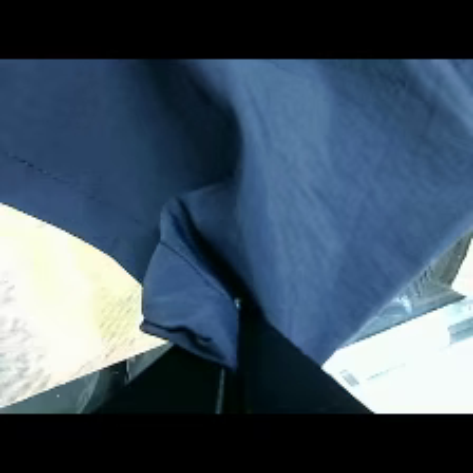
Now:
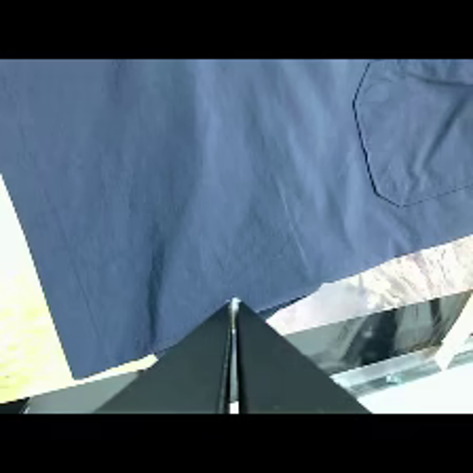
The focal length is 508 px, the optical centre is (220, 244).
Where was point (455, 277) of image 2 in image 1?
out of view
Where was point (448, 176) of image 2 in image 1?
out of view
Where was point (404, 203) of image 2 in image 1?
out of view
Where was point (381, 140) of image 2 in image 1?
out of view
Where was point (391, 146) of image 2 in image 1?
out of view
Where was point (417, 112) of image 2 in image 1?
out of view
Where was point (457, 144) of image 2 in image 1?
out of view
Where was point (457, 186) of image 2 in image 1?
out of view
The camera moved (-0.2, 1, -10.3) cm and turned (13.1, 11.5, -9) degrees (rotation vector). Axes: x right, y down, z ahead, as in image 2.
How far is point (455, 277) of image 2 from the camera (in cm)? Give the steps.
Match in image 1: out of view, so can't triangulate
Depth by eye ≈ 43.5 cm
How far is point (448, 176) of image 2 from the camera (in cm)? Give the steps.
Match in image 1: out of view, so can't triangulate
Depth by eye ≈ 42.4 cm
